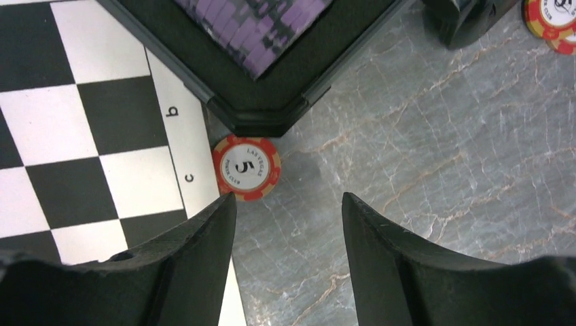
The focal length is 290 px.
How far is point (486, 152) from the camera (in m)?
0.185
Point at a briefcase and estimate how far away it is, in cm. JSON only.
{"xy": [261, 112], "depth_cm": 10.4}
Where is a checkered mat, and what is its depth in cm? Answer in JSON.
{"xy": [81, 136], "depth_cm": 15.1}
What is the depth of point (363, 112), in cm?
16.8
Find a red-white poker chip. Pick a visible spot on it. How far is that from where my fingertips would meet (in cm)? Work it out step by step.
Where the fingertips would meet: at (288, 200), depth: about 14.9 cm
Red-white poker chip: at (246, 167), depth: about 16.7 cm
Forward = object depth - fingertip depth = 16.7 - 14.9 = 1.8 cm
Right of the fingertips: about -2.4 cm
Down from the fingertips: about -1.7 cm
Straight-line distance = sqrt(forward^2 + right^2 + down^2) = sqrt(1.8^2 + (-2.4)^2 + (-1.7)^2) = 3.4 cm
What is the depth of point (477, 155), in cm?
18.5
